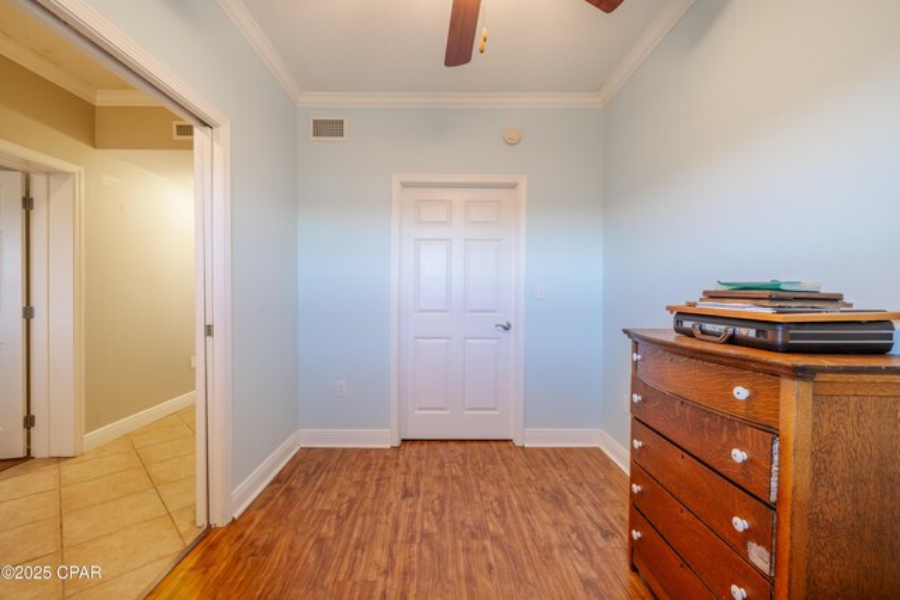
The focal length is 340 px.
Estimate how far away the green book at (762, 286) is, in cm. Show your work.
Edge pixels: (716, 283), (821, 287)
Real span: about 30.2 cm
Apparent span = sqrt((821 - 716)^2 + (287 - 283)^2) = 105 px
Depth = focal length * real span / apparent span = 340 * 30.2 / 105 = 97.8 cm
